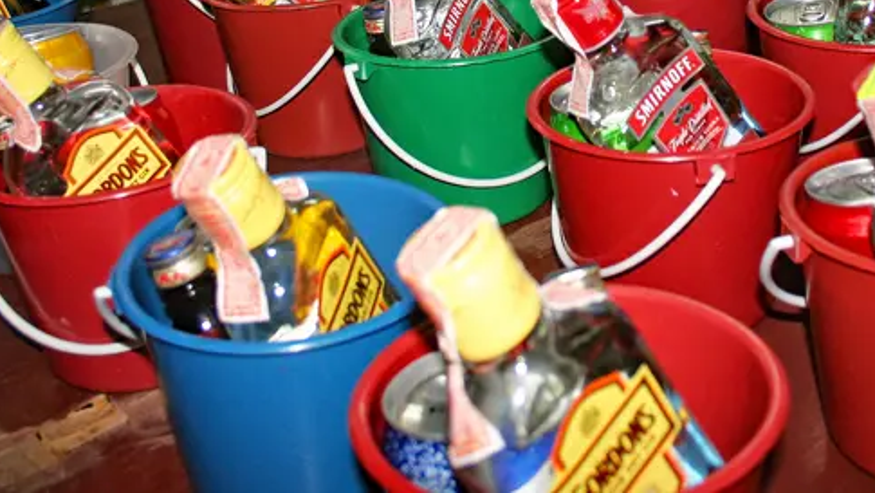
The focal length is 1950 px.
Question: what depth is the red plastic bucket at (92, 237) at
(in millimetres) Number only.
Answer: 1154

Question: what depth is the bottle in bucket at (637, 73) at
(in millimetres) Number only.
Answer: 1182

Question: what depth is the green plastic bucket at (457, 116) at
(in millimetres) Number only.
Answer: 1294

